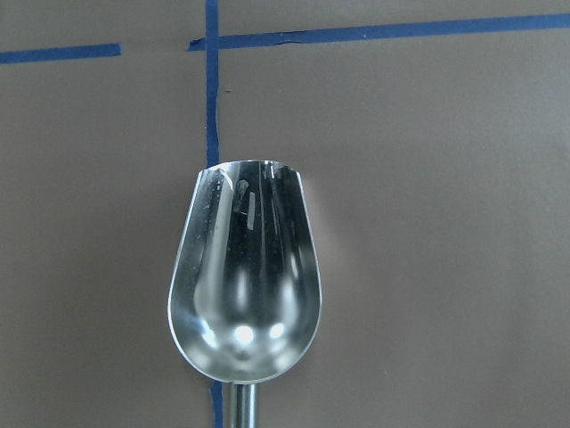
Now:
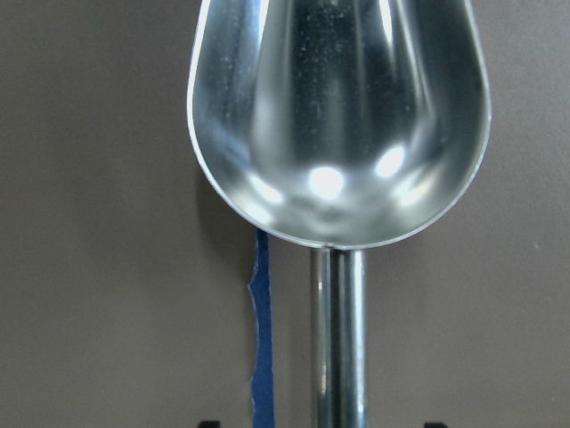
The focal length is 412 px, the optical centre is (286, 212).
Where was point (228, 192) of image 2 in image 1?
[186, 349]
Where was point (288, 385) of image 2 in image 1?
out of view
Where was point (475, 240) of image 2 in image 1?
[346, 366]
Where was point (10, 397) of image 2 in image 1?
out of view
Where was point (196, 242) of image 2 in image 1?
[180, 360]
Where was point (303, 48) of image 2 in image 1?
[237, 259]
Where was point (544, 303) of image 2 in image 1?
[393, 409]
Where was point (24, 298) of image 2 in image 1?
[82, 389]
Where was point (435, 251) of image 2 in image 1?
[322, 372]
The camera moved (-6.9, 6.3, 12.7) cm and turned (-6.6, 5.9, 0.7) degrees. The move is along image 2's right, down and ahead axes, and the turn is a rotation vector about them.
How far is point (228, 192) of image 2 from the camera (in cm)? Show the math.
Same point in image 1: (186, 349)
Lens distortion: small
Corrected for the turn = (186, 349) rotated by (6.6, -5.9, -0.7) degrees = (145, 303)
Disparity in y = 303 - 192 = 111 px
Pixels from centre = 303 - 212 = 91 px
Depth = (focal length · move down - pixels from centre · move ahead) / disparity = (412 · 6.3 - 91 · 12.7) / 111 = (2595.6 - 1155.7) / 111 = 1439.9 / 111 = 13.0 cm
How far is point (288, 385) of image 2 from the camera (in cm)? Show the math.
Same point in image 1: out of view, so can't triangulate
Depth ≈ 18.4 cm
